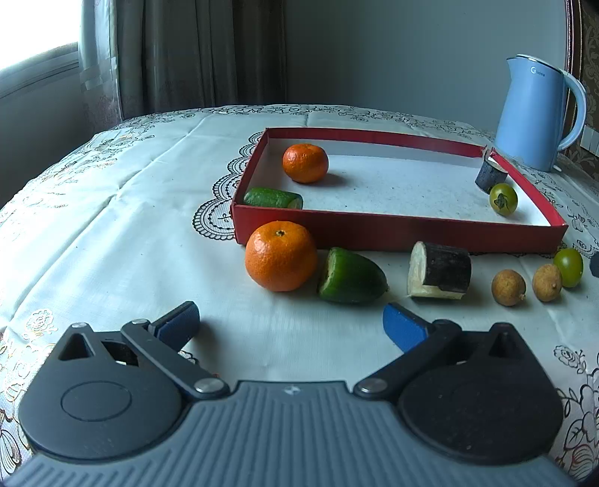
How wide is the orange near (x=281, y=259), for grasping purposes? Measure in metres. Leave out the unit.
0.040
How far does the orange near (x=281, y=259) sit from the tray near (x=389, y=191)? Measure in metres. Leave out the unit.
0.160
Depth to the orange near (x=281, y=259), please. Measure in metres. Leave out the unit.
0.149
